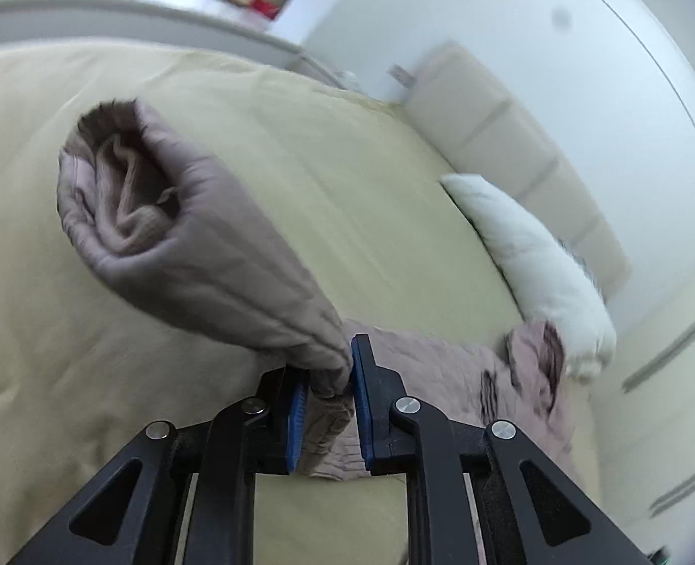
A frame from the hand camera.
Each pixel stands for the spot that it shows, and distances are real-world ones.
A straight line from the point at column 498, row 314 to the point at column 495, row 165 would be 1.29 meters long.
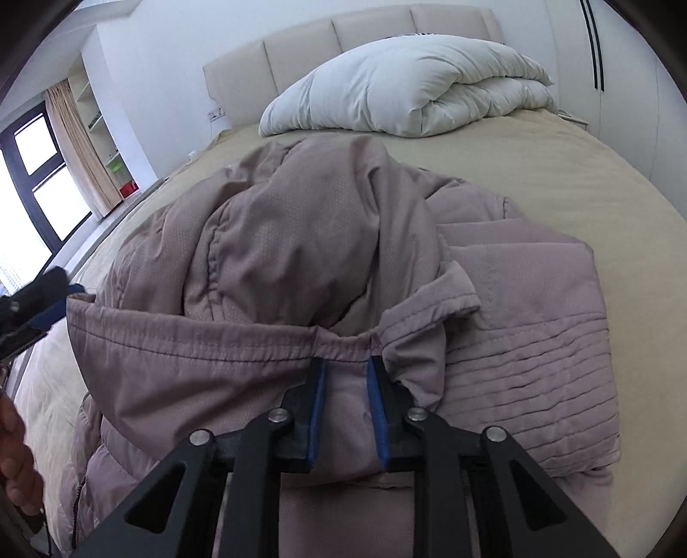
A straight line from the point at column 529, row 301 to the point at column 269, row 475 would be 0.14 meters long.
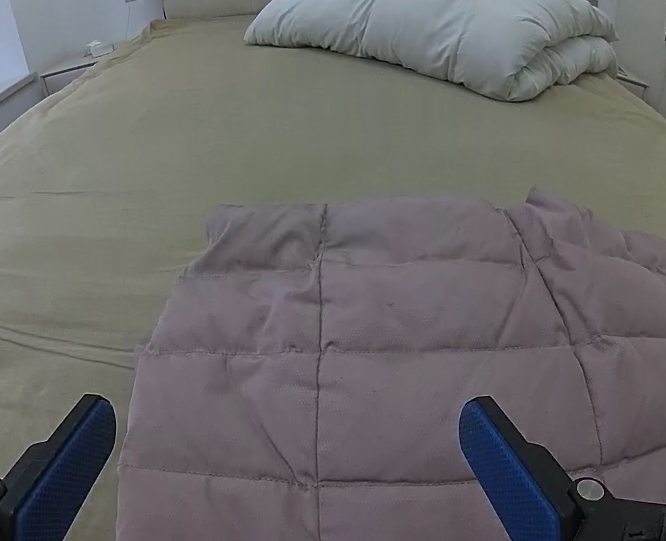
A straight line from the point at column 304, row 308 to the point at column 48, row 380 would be 0.20 meters long.
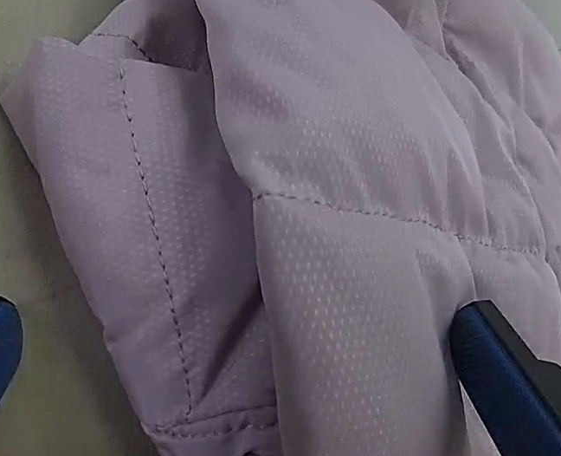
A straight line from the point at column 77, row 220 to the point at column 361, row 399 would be 0.07 meters long.
